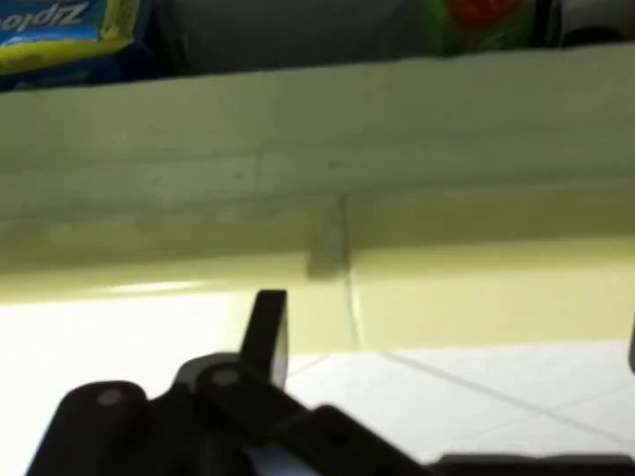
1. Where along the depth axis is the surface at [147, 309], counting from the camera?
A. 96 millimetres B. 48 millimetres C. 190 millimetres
C
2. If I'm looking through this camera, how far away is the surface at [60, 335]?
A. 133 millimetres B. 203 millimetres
B
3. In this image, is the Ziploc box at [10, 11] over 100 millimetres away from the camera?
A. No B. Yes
B
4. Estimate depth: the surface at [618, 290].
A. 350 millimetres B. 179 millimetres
B
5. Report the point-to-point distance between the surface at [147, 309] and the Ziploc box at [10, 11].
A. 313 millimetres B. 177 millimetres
B
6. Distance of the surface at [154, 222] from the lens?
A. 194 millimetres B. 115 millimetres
A
